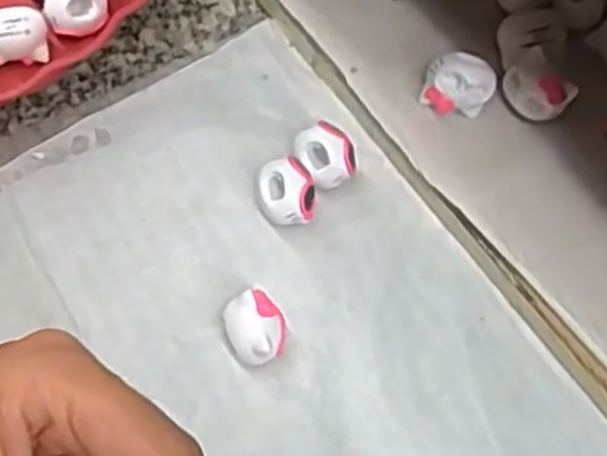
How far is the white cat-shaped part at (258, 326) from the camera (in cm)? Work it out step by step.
Endpoints: (240, 293), (273, 359)
Physical span ≈ 2.7 cm
Span in pixels = √((273 - 240)² + (359 - 293)²) = 74 px
Focal length ≈ 890 px
Distance from the camera = focal length · physical span / span in pixels = 890 · 2.7 / 74 = 32.5 cm
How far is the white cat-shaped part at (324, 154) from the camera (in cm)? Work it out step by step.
Endpoints: (308, 127), (346, 180)
Physical span ≈ 2.5 cm
Span in pixels = √((346 - 308)² + (180 - 127)²) = 65 px
Distance from the camera = focal length · physical span / span in pixels = 890 · 2.5 / 65 = 34.2 cm
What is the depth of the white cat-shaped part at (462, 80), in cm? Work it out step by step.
Endpoints: (422, 86), (496, 86)
Physical span ≈ 2.8 cm
Span in pixels = 496 - 422 = 74 px
Distance from the camera = focal length · physical span / span in pixels = 890 · 2.8 / 74 = 33.7 cm
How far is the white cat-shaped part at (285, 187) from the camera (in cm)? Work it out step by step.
Endpoints: (288, 156), (288, 225)
Physical span ≈ 2.7 cm
Span in pixels = 225 - 156 = 69 px
Distance from the camera = focal length · physical span / span in pixels = 890 · 2.7 / 69 = 34.8 cm
